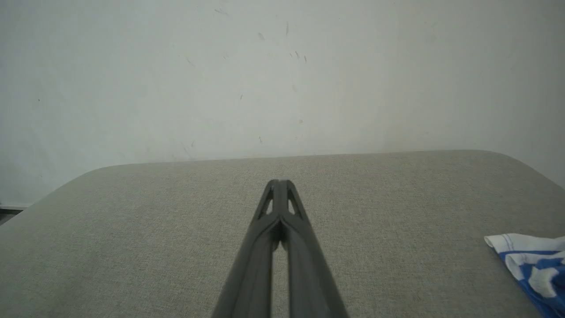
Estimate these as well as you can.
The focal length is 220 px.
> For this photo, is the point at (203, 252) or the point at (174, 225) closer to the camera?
the point at (203, 252)
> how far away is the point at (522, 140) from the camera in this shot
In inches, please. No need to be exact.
20 in
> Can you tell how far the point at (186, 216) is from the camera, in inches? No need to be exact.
13 in
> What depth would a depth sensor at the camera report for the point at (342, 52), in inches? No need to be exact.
19 in
